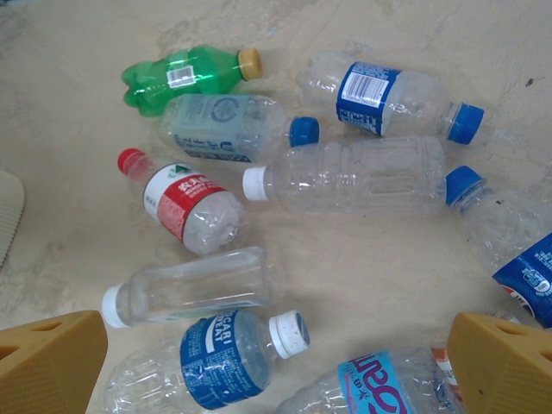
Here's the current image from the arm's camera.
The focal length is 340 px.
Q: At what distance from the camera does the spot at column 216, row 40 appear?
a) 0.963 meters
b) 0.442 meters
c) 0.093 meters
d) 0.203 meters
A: b
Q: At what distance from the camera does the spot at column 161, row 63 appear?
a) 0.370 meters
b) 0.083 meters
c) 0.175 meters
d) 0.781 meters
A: a
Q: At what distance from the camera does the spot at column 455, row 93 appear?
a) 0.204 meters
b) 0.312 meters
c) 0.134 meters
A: b
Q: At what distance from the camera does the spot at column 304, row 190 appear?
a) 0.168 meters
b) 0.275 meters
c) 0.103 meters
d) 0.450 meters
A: b
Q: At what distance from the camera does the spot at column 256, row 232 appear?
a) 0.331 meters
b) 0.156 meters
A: a
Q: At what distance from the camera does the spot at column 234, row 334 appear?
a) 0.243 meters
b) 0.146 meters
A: a
